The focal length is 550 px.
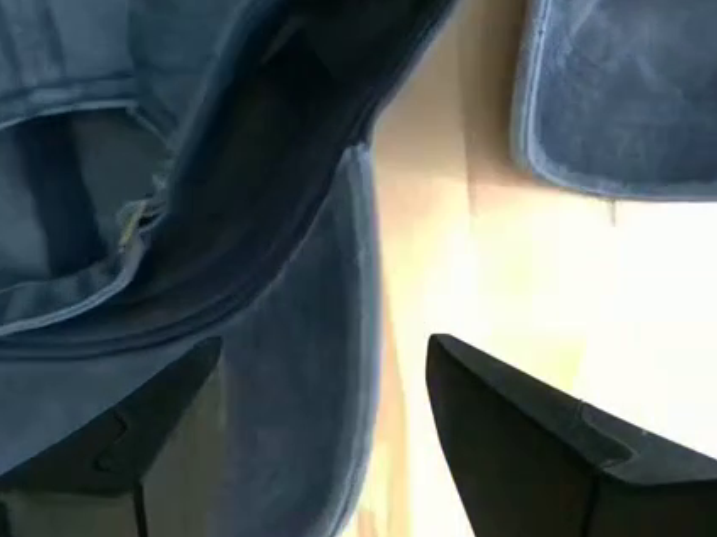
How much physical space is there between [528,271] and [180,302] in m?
0.121

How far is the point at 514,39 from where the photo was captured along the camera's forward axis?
192 mm

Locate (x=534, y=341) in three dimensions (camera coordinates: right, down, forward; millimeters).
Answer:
(62, 26, 209)

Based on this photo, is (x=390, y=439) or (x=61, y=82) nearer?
(x=61, y=82)

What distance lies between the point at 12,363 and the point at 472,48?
0.176 metres

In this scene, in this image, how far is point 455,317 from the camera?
0.199 meters

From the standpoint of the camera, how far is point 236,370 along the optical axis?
15.7cm

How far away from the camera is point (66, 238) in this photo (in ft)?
0.517

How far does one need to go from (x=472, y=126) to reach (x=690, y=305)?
112mm

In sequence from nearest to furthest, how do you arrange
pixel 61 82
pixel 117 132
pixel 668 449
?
1. pixel 668 449
2. pixel 61 82
3. pixel 117 132

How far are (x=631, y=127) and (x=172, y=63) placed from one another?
15.3 cm

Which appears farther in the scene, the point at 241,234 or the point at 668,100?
the point at 668,100

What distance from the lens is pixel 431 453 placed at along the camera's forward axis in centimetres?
20.3

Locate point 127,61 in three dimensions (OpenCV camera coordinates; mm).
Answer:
(-63, -57, 144)

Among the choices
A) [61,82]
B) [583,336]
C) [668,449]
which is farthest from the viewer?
[583,336]

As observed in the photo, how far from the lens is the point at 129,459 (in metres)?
0.059

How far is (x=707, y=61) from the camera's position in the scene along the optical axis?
199mm

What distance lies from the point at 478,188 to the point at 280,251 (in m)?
0.081

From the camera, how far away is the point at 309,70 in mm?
156

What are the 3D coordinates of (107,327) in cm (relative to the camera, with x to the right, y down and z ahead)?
(-7.5, 1.8, 15.7)

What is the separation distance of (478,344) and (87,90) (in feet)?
0.493

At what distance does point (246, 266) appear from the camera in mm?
151
